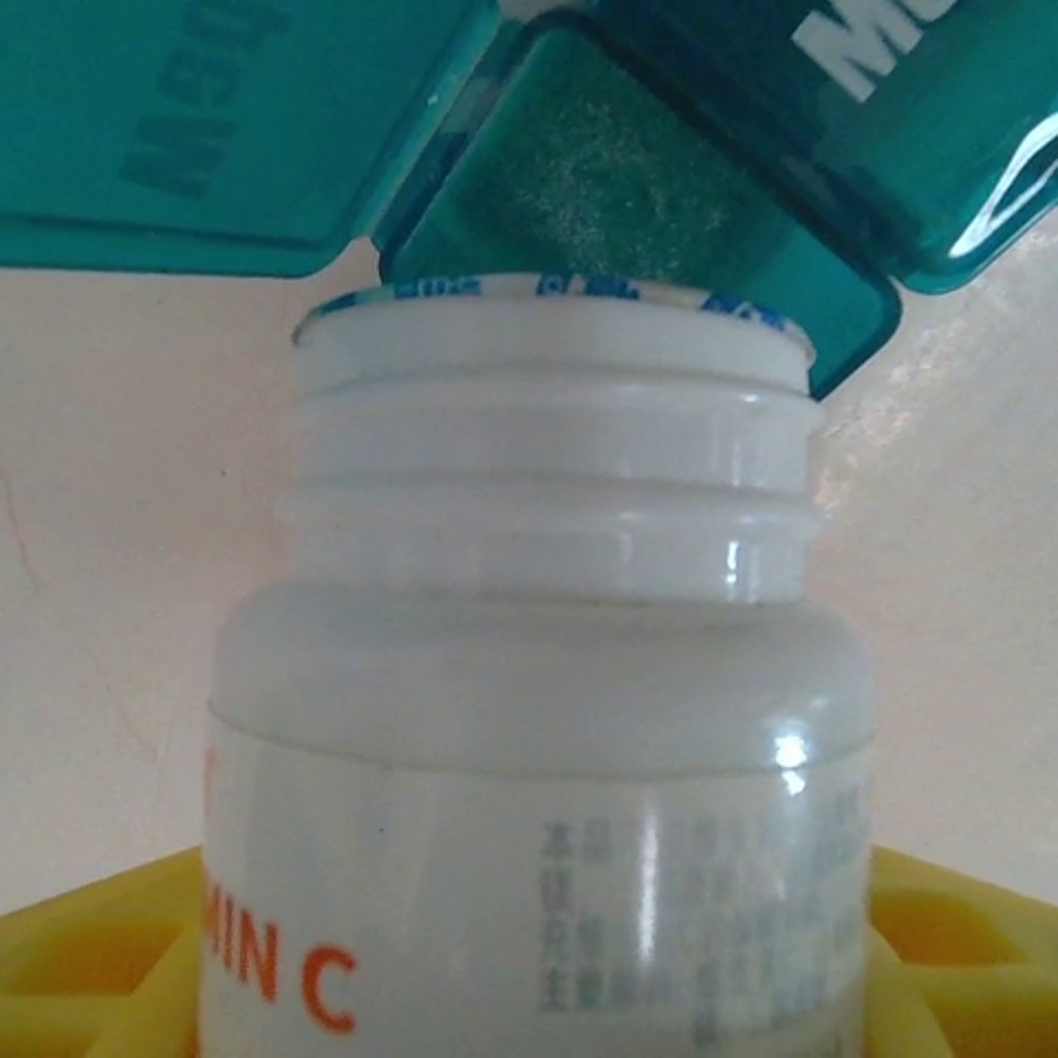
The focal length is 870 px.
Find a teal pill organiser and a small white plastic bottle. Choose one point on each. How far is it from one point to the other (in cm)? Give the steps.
Teal pill organiser: at (803, 155), depth ≈ 6.4 cm
Small white plastic bottle: at (538, 726), depth ≈ 4.8 cm
Difference in the image plane ≈ 4.4 cm
Depth difference = 6.4 − 4.8 = 1.6 cm
Distance = √(difference in the image plane² + depth difference²) = √(4.4² + 1.6²) = 4.7 cm
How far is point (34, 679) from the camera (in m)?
0.15
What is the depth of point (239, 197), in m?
0.07
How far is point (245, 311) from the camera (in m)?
0.10
